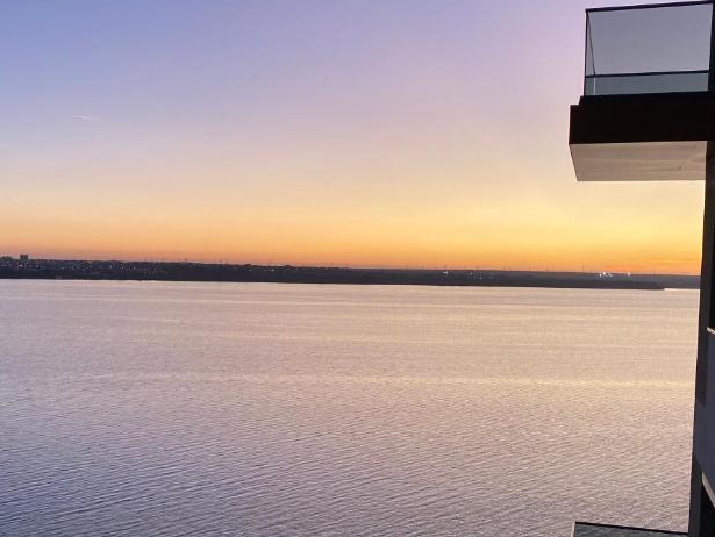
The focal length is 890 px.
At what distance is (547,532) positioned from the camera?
3043 cm

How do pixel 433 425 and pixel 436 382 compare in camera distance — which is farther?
pixel 436 382

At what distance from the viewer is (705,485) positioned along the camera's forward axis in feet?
31.5

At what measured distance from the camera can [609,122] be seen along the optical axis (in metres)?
9.03

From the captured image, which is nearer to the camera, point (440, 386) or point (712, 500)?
point (712, 500)

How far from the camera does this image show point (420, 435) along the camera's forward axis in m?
47.0

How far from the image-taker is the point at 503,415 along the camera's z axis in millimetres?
54111

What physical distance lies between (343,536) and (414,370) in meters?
47.8

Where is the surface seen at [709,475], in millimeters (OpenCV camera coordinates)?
(3468, 2058, 8934)

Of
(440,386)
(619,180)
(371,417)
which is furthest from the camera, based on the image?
(440,386)

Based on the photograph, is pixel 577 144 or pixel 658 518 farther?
pixel 658 518

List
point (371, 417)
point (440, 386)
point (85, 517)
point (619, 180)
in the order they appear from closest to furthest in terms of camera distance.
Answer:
point (619, 180), point (85, 517), point (371, 417), point (440, 386)

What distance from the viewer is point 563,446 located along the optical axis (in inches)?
1762

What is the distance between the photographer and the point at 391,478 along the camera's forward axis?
122ft

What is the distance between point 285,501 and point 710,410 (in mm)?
25941

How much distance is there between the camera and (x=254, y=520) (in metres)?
30.3

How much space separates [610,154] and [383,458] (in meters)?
32.7

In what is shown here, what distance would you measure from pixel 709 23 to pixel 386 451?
35.4m

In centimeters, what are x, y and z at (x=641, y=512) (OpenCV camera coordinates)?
(1047, 904, 3322)

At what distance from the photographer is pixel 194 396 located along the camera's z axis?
56488 mm

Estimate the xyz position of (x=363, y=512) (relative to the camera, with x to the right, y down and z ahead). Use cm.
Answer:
(21, 882, 3183)

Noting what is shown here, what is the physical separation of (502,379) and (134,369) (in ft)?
96.3

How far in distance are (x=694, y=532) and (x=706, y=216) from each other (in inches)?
140
